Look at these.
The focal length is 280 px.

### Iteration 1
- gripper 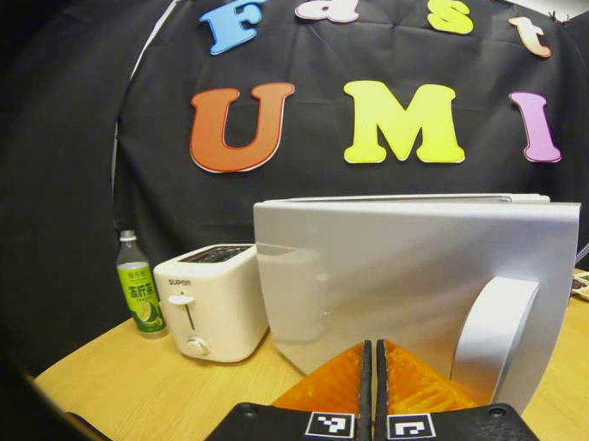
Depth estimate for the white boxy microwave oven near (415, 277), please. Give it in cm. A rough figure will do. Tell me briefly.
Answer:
The camera is 14 cm from the white boxy microwave oven near (415, 277).
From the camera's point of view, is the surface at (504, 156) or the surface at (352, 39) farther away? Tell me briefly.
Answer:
The surface at (352, 39), by depth.

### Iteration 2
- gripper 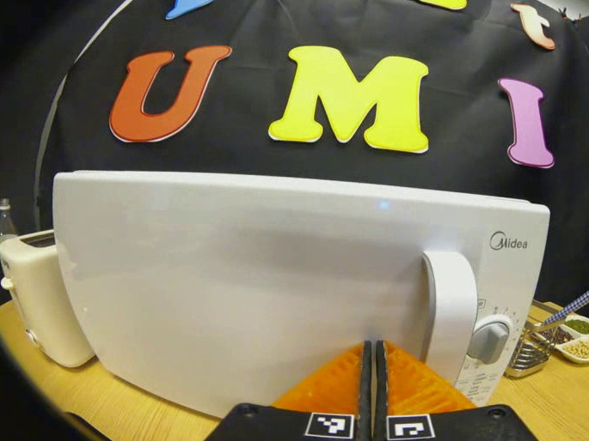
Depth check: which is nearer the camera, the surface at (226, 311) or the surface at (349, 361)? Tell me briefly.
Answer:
The closer one is the surface at (349, 361).
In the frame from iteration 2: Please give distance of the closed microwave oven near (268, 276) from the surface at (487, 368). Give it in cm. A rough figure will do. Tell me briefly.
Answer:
Around 17 cm.
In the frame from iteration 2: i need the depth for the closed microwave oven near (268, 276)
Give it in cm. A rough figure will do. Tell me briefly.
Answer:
That's 14 cm.
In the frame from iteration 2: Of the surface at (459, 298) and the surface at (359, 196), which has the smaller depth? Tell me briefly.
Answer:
That's the surface at (459, 298).
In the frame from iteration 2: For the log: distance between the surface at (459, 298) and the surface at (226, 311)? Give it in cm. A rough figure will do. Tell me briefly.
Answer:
approx 13 cm
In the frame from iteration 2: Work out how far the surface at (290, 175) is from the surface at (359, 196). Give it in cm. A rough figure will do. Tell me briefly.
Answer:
Somewhere around 42 cm.
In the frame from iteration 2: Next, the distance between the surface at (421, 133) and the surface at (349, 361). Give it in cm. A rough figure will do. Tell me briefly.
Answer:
~55 cm
